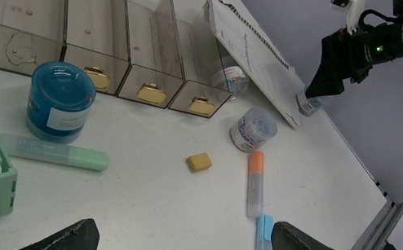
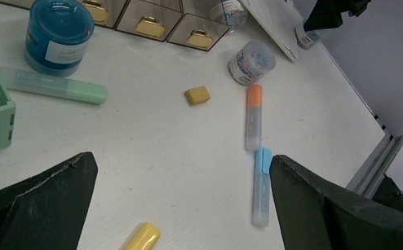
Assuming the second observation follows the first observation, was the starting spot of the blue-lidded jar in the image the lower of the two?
yes
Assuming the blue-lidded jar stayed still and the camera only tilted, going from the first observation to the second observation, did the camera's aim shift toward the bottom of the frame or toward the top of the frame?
toward the bottom of the frame
